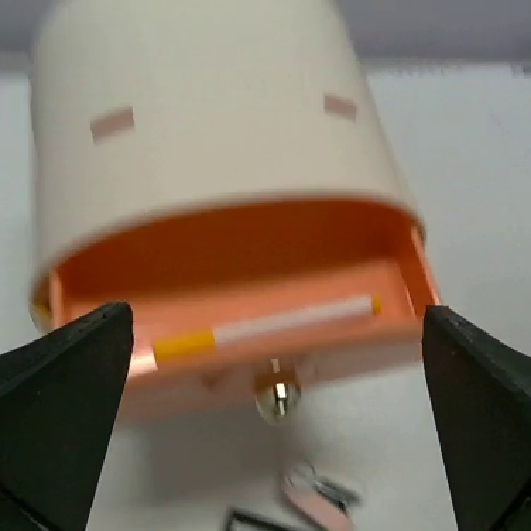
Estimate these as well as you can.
aim check on the small knob near (x=274, y=398), tolerance 0.04m
(Y/N)
N
how much do we shift the wrist sideways to center the fingers on the orange drawer near (x=235, y=263)
[m]
left: 0.028m
What is the distance between the camera and the small knob near (x=274, y=398)? [m]
0.248m
